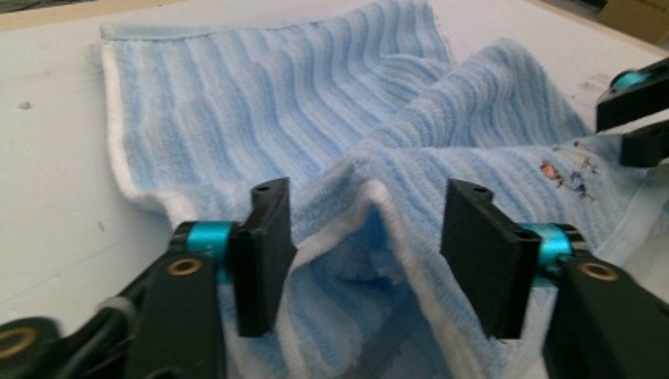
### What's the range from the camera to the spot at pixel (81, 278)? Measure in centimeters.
12.9 centimeters.

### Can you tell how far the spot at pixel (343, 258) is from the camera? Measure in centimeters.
11.9 centimeters.

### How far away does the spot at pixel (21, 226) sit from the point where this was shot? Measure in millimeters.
140 millimeters.

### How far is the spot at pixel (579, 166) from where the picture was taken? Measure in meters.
0.161 meters.

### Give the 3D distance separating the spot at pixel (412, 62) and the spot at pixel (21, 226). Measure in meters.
0.245 meters.

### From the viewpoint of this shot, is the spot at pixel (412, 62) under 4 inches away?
No.

